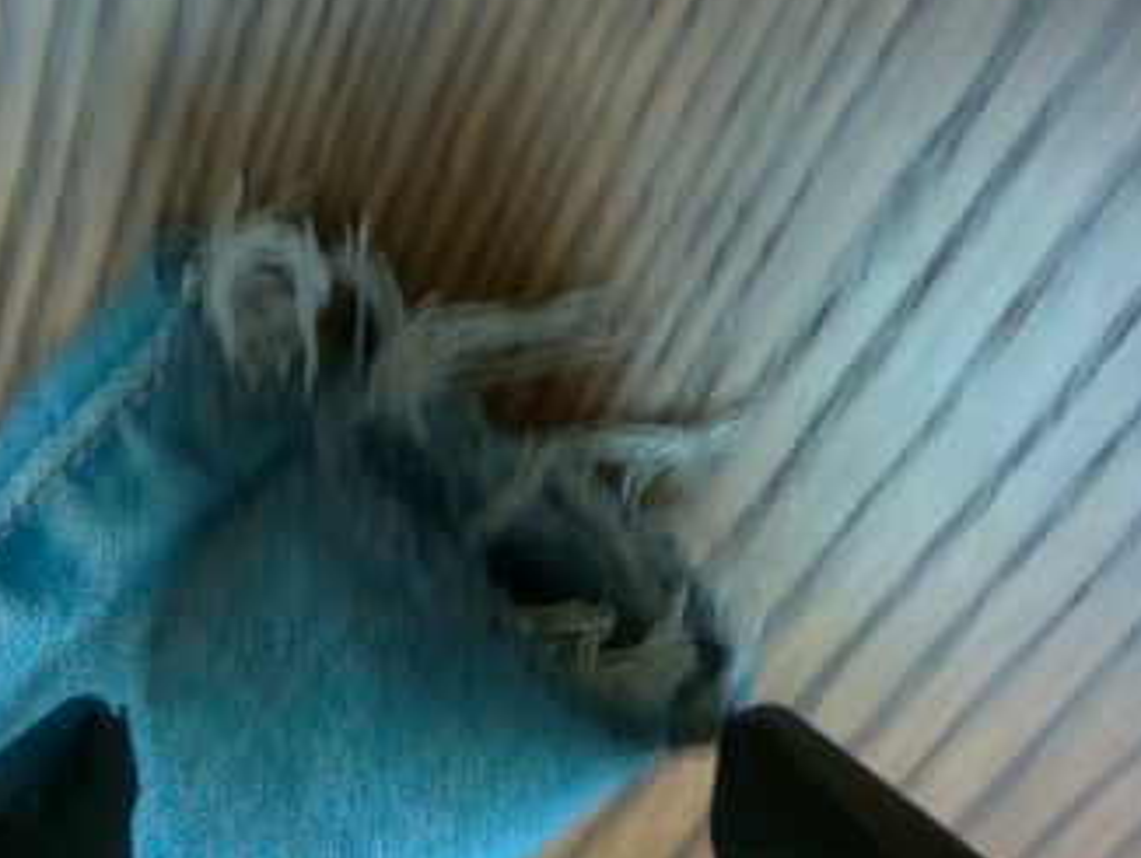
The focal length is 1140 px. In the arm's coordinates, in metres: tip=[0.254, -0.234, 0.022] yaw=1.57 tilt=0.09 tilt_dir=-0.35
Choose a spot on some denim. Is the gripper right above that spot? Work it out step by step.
Denim: at (239, 544)
Where the gripper would land: (426, 598)
Gap right in the image: about -0.018 m
Gap up in the image: about 0.005 m
Image right, in the arm's axes = (cos(yaw), sin(yaw)) = (cos(1.57), sin(1.57)) = (0.001, 1.000)
Image up, in the arm's axes = (-sin(yaw), cos(yaw)) = (-1.000, 0.001)
Move = gap right * image right + gap up * image up = -0.018 * (0.001, 1.000) + 0.005 * (-1.000, 0.001) = (-0.005, -0.018) m
Goal = tip + move = (0.254, -0.234) + (-0.005, -0.018) = (0.249, -0.252) m
Distance to move = sqrt((-0.005)^2 + (-0.018)^2) = 0.019 m
Lined up (within 0.02 m)? 0.019 < 0.02, so yes
